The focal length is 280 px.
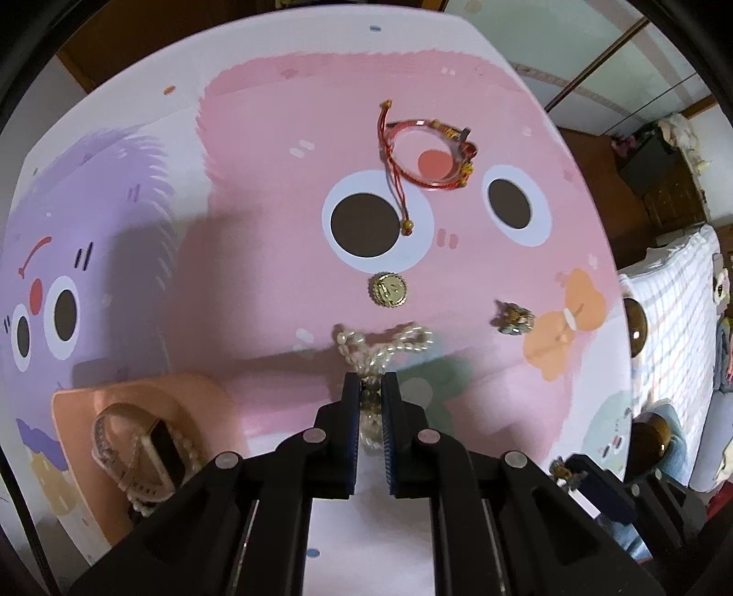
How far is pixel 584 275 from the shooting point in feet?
0.613

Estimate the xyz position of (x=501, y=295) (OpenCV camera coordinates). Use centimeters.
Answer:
(9.1, -1.1, 17.2)

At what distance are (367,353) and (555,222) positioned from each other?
18.7 cm

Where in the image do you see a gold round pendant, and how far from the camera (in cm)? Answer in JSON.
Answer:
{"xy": [387, 289], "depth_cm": 15.8}

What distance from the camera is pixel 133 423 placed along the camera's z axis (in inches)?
4.13

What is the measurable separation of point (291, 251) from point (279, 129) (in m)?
0.093

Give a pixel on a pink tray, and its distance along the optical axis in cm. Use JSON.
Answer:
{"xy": [150, 389], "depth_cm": 9.6}

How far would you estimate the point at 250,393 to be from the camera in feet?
0.479

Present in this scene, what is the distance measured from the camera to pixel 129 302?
0.452 feet

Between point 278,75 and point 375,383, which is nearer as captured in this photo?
point 375,383

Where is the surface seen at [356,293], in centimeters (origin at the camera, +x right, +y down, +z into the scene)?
(-0.5, -1.0, 15.9)

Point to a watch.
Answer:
[137, 443]

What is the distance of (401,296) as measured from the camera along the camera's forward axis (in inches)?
6.26

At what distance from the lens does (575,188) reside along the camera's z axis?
19.6 centimetres

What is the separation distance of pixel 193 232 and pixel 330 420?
140 mm

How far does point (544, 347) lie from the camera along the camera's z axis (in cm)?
17.4

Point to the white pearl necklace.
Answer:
(390,348)

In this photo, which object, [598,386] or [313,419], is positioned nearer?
[313,419]

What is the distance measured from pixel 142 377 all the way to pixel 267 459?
0.131 m

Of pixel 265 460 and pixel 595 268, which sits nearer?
pixel 265 460

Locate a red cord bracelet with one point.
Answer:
[425,151]

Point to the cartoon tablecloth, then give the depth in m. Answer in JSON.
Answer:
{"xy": [276, 183], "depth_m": 0.157}

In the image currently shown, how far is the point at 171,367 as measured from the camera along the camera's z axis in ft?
0.459
